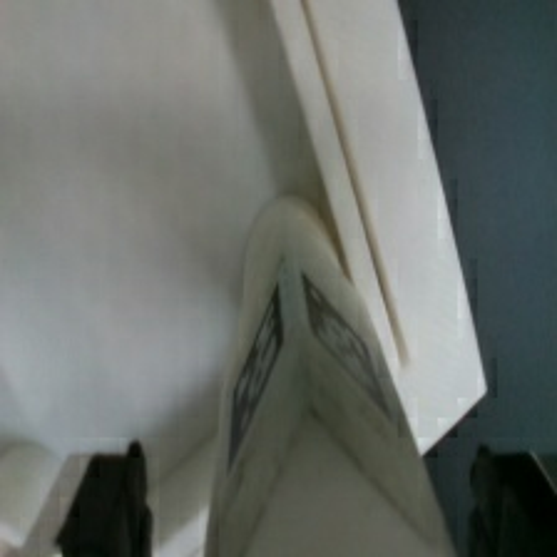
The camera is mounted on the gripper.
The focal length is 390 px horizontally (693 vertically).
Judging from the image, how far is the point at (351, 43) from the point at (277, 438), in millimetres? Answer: 69 millimetres
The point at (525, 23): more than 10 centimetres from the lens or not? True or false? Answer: true
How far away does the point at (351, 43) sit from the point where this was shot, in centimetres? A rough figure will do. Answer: 10 centimetres
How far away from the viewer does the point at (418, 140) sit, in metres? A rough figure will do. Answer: 0.11 metres
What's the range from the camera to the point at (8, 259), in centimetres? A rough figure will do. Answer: 14 centimetres
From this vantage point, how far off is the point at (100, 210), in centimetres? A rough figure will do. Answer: 14 centimetres
